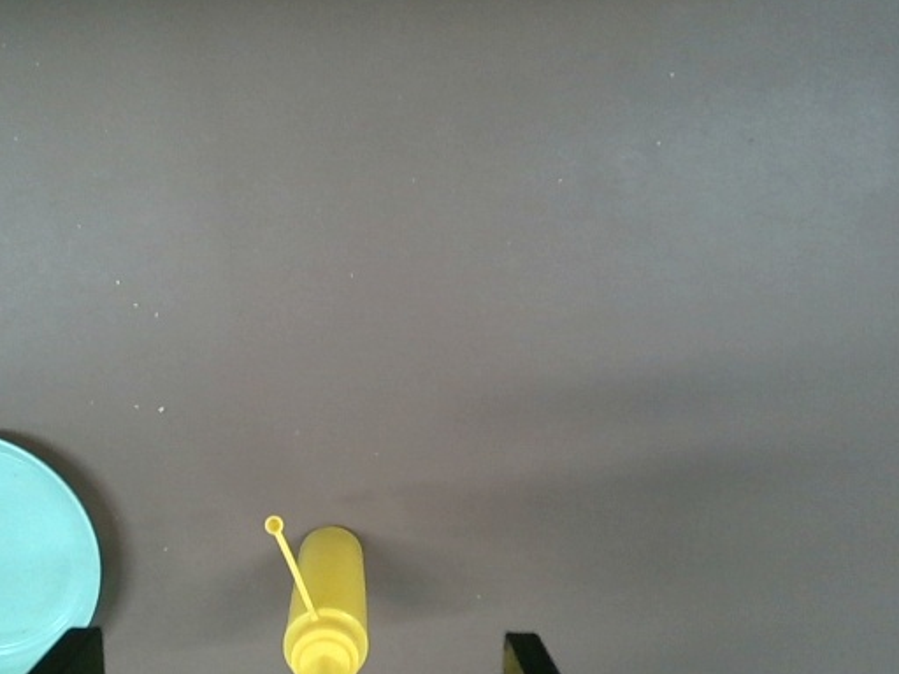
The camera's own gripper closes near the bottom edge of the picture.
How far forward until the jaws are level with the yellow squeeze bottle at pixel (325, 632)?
About 19.6 centimeters.

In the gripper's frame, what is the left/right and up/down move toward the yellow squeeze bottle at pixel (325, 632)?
Left 0.4 centimeters, down 9.0 centimeters.

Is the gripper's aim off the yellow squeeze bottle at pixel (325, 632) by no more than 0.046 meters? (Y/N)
N.

